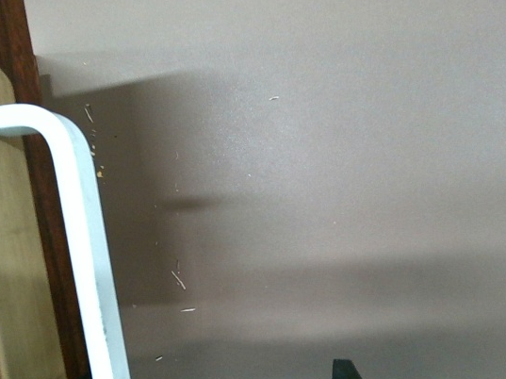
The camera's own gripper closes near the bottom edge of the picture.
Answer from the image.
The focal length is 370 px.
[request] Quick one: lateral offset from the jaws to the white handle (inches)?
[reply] left 2.8
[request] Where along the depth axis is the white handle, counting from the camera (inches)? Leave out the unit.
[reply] 4.9
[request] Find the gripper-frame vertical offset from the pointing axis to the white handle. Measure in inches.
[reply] up 4.1
